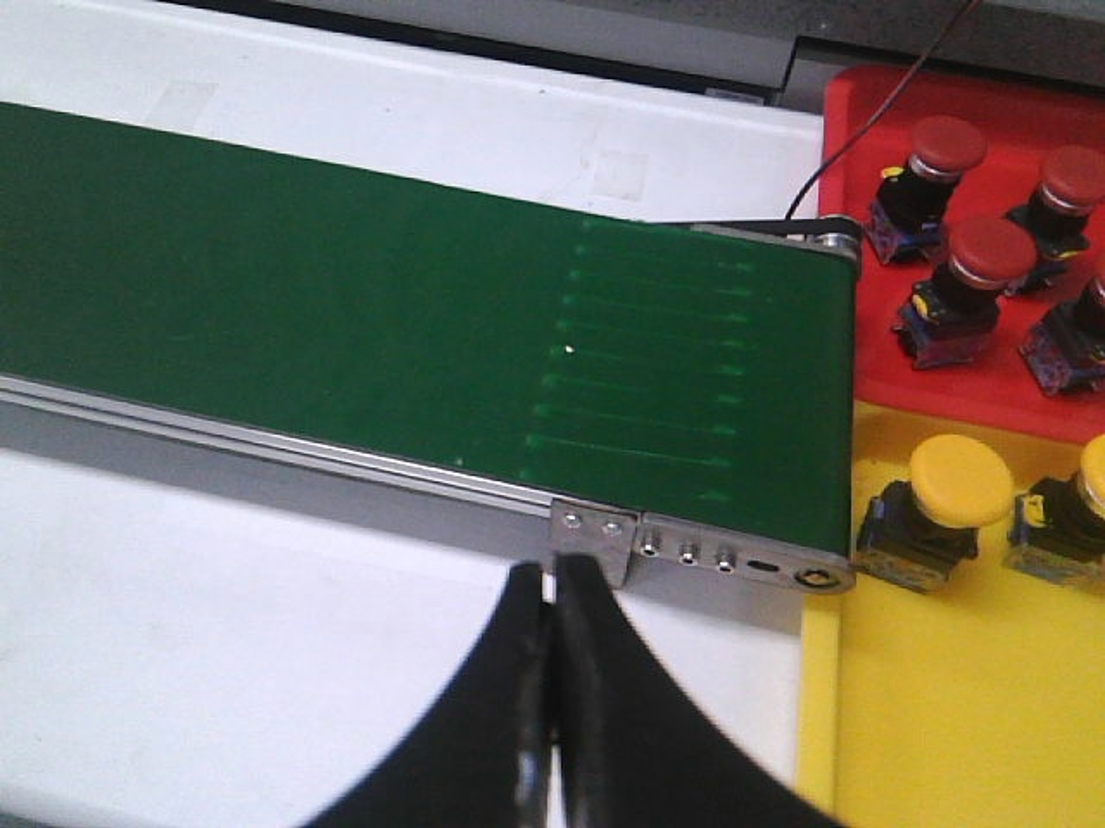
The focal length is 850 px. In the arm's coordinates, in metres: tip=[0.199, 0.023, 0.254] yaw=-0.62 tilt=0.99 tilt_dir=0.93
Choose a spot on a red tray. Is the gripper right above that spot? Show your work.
Red tray: at (967, 370)
Going straight down, the gripper lands: below the image
Offset right in the image ~ 0.216 m
Offset up in the image ~ 0.224 m
Image right, in the arm's axes = (cos(yaw), sin(yaw)) = (cos(-0.62), sin(-0.62)) = (0.814, -0.581)
Image up, in the arm's axes = (-sin(yaw), cos(yaw)) = (0.581, 0.814)
Move = offset right * image right + offset up * image up = 0.216 * (0.814, -0.581) + 0.224 * (0.581, 0.814) = (0.306, 0.057) m
New position = tip + move = (0.199, 0.023) + (0.306, 0.057) = (0.505, 0.080) m
Length of the move = sqrt(0.306**2 + 0.057**2) = 0.311 m
Lined up (within 0.02 m)? 0.311 >= 0.02, so no
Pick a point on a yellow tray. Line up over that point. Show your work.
Yellow tray: at (933, 692)
Going straight down, the gripper lands: below the image
Offset right in the image ~ 0.157 m
Offset up in the image ~ 0.064 m
Image right, in the arm's axes = (cos(yaw), sin(yaw)) = (cos(-0.62), sin(-0.62)) = (0.814, -0.581)
Image up, in the arm's axes = (-sin(yaw), cos(yaw)) = (0.581, 0.814)
Move = offset right * image right + offset up * image up = 0.157 * (0.814, -0.581) + 0.064 * (0.581, 0.814) = (0.165, -0.039) m
New position = tip + move = (0.199, 0.023) + (0.165, -0.039) = (0.364, -0.016) m
Length of the move = sqrt(0.165**2 + (-0.039)**2) = 0.170 m
Lined up already (within 0.02 m)? 0.170 >= 0.02, so no
